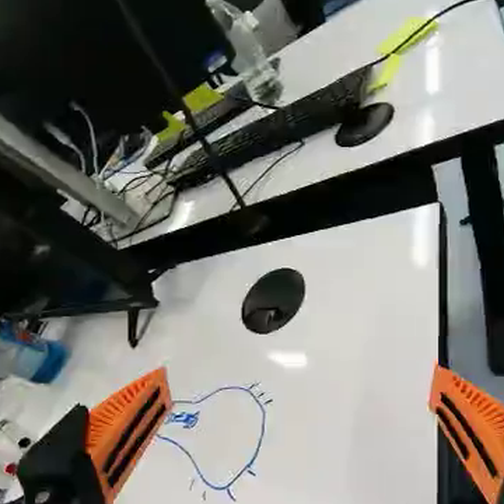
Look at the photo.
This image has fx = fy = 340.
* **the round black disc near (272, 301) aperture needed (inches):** 3.5
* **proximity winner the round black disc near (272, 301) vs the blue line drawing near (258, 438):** blue line drawing
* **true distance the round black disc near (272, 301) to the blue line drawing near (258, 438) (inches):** 5.9
